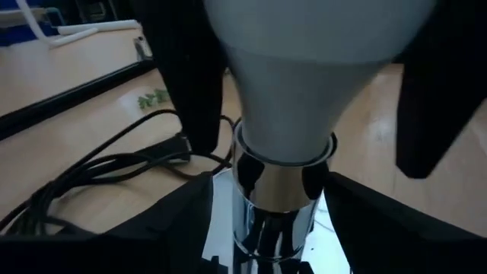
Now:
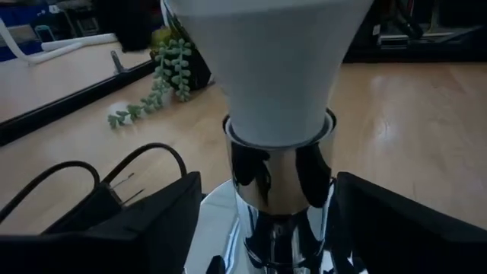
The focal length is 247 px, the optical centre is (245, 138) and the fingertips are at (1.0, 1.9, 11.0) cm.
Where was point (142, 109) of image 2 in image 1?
[167, 93]
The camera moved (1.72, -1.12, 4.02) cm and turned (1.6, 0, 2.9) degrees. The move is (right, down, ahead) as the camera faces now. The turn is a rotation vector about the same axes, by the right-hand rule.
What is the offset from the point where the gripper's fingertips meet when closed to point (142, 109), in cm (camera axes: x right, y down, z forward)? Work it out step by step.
Match in image 1: (167, 93)
Lens distortion: small
Corrected for the turn = (167, 93) rotated by (-1.6, 0, -2.9) degrees = (165, 104)
Parallax in x = 165 - 142 = 23 px
Pixels from centre = 165 - 245 = -80 px
Depth = (focal length * move right - pixels from centre * move ahead) / parallax = (247 * 1.72 - (-80) * 4.02) / 23 = (424.84 - (-321.6)) / 23 = 746.44 / 23 = 32.5 cm
Right of the camera = (x - centre x) * depth / focal length = (142 - 245) * 32.5 / 247 = -13.6 cm
Down from the camera = (y - centre y) * depth / focal length = (109 - 138) * 32.5 / 247 = -3.8 cm
Offset = (right, down, depth) - fingertips = (-13.6, -3.8, 32.5) - (1.0, 1.9, 11.0) = (-14.6, -5.7, 21.5) cm
Would closing now pinch that exact spot? no
